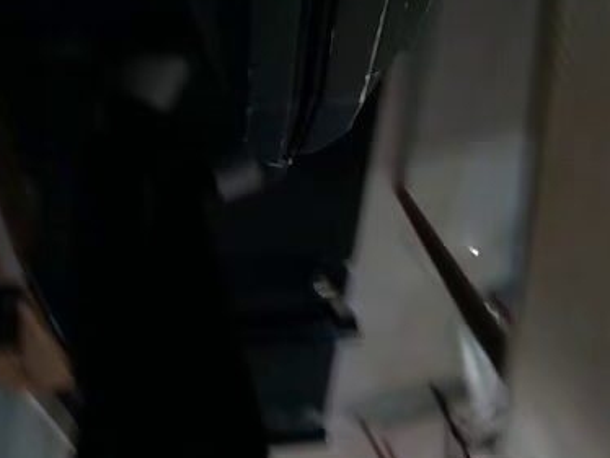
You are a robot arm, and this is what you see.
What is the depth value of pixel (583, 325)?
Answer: I'd estimate 442 mm.
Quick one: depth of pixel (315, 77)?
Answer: Estimated at 81 mm.
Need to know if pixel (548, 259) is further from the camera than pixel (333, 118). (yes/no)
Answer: yes
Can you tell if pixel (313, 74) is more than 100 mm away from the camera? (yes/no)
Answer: no
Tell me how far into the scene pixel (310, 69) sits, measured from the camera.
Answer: Maybe 80 mm.
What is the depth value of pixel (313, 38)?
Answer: 75 mm, roughly.
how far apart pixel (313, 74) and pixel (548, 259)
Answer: It comes to 311 mm.
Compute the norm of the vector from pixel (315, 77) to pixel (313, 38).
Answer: Just about 7 mm.
